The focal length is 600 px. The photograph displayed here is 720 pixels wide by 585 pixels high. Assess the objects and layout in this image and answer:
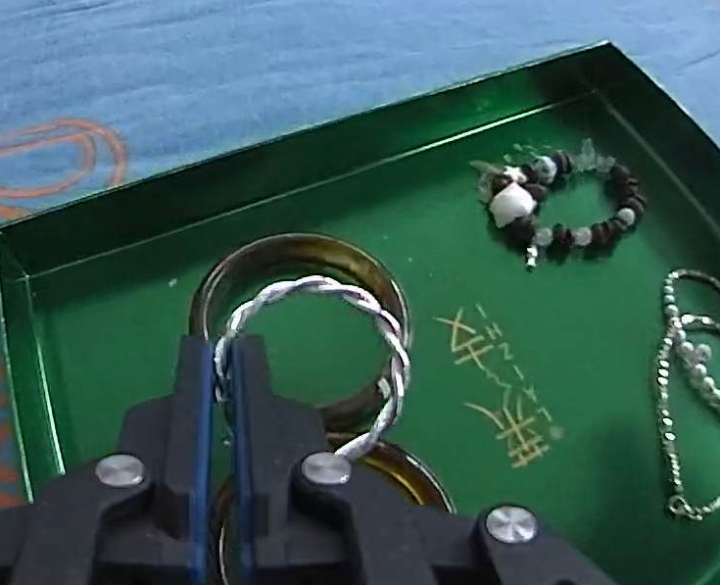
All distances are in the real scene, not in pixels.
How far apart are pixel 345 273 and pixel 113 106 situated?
0.515 ft

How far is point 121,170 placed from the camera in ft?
0.823

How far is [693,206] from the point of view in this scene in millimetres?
260

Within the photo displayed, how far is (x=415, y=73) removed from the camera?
0.303 m

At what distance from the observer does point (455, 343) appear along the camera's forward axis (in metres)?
0.217

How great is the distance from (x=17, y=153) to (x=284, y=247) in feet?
0.495

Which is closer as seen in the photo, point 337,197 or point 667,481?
point 667,481

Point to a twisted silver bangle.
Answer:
[335,293]

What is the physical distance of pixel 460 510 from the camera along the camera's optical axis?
0.612ft

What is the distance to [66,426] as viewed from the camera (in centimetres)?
18.6

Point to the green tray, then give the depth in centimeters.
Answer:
(56, 317), 20.7 centimeters

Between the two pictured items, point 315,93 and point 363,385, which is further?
point 315,93

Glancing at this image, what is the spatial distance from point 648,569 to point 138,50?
35.1cm

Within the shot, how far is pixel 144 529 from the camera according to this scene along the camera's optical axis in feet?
0.243

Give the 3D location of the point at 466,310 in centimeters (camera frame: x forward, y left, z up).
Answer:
(22.5, -4.0, -0.7)

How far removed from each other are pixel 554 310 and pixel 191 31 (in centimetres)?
25.1

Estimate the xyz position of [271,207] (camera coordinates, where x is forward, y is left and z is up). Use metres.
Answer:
(0.241, 0.036, 0.035)

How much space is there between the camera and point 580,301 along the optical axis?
9.09 inches

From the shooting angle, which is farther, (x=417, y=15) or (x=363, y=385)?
(x=417, y=15)
